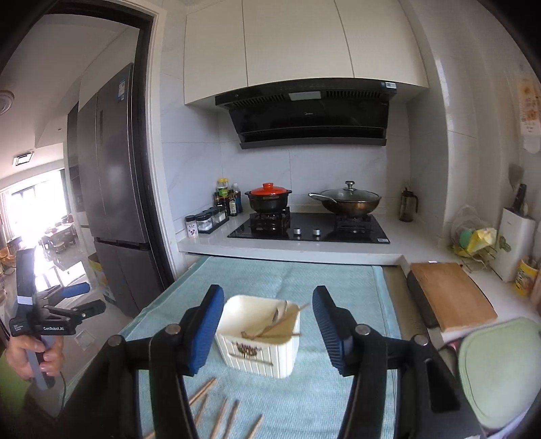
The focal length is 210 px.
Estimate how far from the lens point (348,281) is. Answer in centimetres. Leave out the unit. 67.3
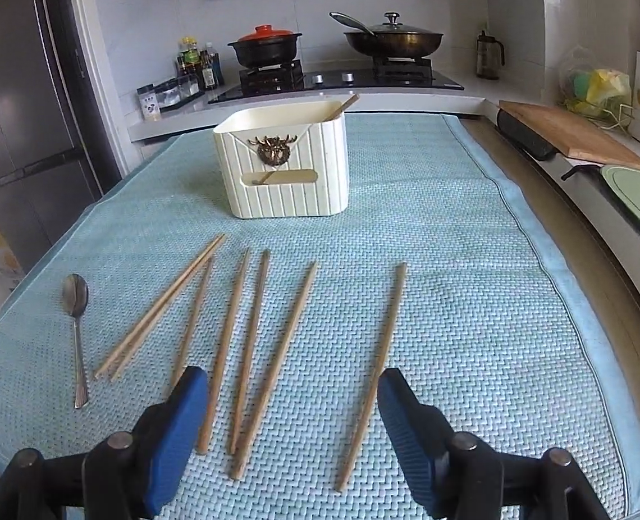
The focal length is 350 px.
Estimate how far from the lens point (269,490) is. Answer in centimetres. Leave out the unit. 18.5
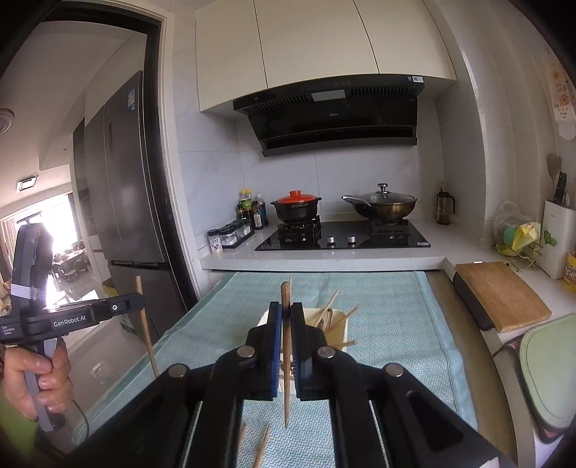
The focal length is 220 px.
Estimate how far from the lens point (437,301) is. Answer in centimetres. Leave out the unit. 52.5
